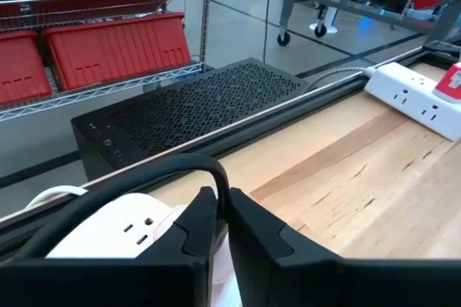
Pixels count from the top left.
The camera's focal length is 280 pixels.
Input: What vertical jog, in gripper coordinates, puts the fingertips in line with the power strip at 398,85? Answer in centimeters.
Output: up by 2.5 cm
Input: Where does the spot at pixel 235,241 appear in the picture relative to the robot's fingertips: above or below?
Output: below
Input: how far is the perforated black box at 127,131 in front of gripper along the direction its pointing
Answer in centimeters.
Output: 39.2 cm
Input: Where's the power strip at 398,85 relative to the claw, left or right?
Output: right
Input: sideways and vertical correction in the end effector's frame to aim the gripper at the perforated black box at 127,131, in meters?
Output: left by 0.137 m, down by 0.074 m
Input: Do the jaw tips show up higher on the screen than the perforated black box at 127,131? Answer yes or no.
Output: no
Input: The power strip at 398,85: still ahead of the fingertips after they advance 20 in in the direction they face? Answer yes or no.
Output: no
